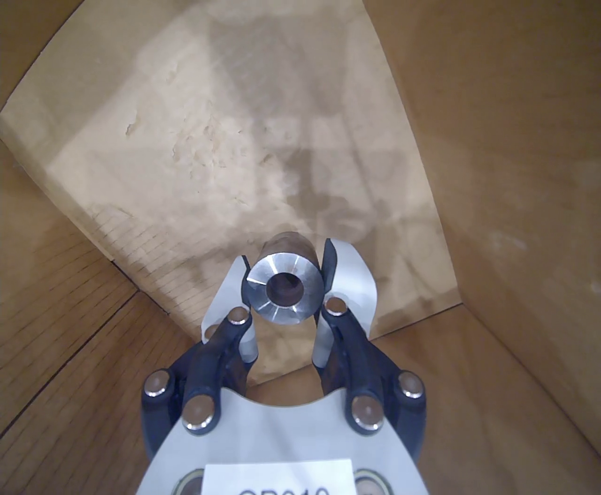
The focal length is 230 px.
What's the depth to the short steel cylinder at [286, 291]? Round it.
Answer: About 11cm
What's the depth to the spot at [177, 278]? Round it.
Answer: About 17cm
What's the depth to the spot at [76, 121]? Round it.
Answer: About 12cm
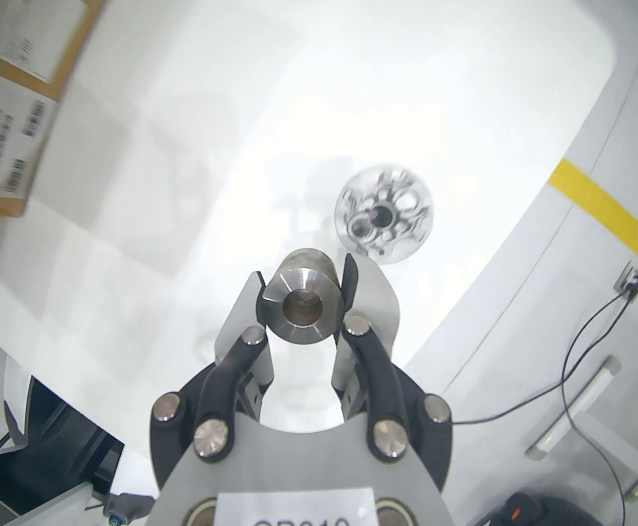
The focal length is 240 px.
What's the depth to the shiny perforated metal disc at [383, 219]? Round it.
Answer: About 14cm
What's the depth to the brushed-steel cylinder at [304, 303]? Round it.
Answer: About 11cm
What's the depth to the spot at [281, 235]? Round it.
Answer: About 21cm
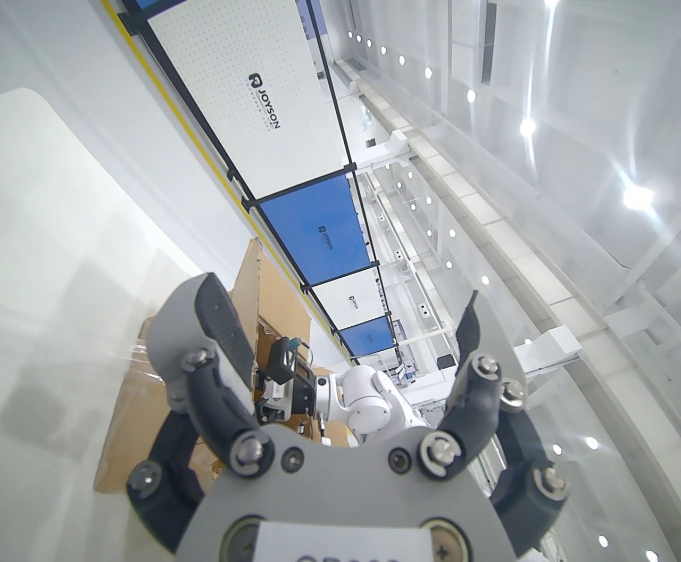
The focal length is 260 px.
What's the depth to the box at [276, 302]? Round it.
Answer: About 51cm
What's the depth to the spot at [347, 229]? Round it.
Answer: About 302cm
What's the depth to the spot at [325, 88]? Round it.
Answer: About 219cm
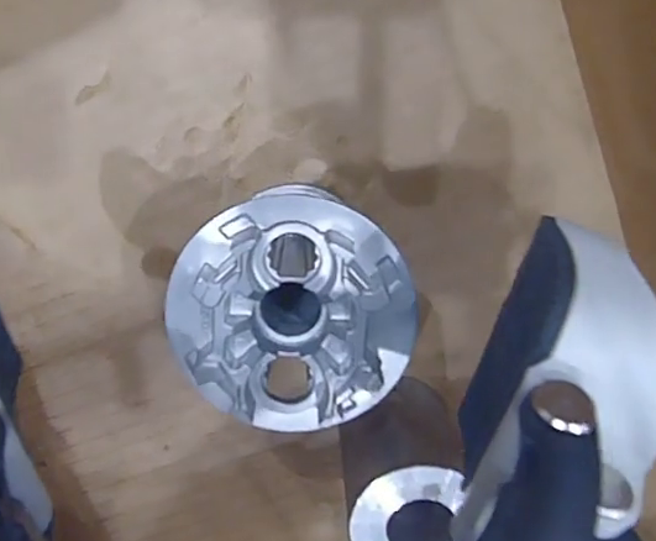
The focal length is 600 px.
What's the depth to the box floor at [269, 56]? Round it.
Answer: About 17cm
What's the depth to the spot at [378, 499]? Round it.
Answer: About 16cm
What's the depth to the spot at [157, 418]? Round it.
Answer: About 21cm
